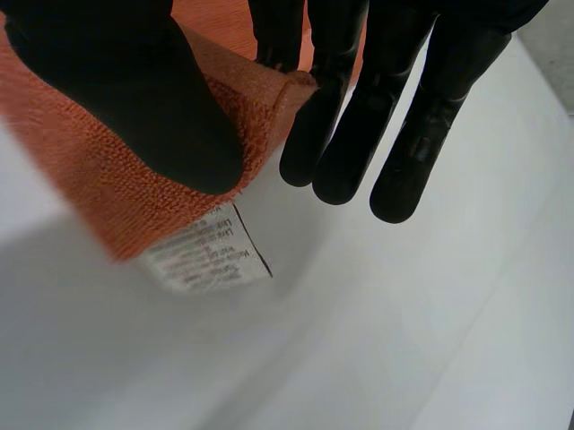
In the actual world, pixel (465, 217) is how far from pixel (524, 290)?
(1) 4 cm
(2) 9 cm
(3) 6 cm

(2)

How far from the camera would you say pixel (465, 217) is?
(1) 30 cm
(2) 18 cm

(1)

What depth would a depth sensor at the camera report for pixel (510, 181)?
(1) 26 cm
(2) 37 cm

(2)

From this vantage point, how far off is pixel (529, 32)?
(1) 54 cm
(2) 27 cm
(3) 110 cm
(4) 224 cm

(1)

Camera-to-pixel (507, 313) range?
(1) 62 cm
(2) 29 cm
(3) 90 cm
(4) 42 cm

(2)

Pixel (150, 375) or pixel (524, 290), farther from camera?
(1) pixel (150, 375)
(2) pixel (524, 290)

(2)

